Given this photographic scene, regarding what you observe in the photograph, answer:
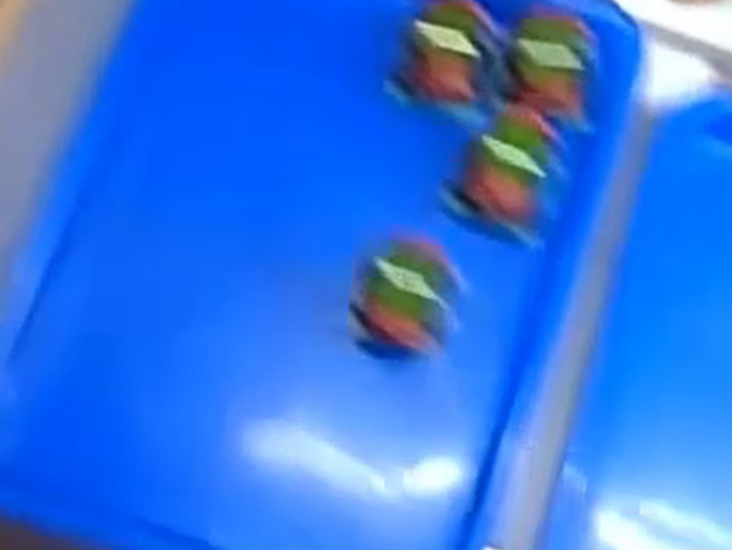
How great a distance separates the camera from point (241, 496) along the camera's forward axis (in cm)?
62.1

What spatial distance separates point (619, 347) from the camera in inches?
30.43

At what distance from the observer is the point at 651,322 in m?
0.762

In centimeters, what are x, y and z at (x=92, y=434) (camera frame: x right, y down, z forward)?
(-12.5, 7.3, 63.4)

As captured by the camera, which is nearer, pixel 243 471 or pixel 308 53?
pixel 243 471

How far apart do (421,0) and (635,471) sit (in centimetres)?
29.4

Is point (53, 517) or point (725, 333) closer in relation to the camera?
point (53, 517)

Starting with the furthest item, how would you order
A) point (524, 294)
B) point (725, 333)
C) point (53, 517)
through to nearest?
point (725, 333), point (524, 294), point (53, 517)

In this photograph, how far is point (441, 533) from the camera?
61.8 cm

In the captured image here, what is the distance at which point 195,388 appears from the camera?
2.138ft

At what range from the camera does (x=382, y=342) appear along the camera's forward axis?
0.663m

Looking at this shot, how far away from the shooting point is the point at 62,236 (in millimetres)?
681

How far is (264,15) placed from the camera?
2.329ft

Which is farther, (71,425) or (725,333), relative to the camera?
(725,333)

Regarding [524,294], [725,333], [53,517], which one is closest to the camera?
[53,517]

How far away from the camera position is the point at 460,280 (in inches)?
26.32

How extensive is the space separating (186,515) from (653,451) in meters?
0.296

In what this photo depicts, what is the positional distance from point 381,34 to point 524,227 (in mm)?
125

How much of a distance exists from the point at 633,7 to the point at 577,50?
0.163ft

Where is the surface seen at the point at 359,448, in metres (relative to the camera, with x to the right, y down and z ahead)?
(-0.003, 0.081, 0.639)

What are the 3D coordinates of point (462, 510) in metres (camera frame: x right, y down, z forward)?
(0.044, 0.108, 0.626)

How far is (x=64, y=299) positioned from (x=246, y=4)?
0.178 m

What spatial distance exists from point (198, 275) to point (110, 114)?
99mm
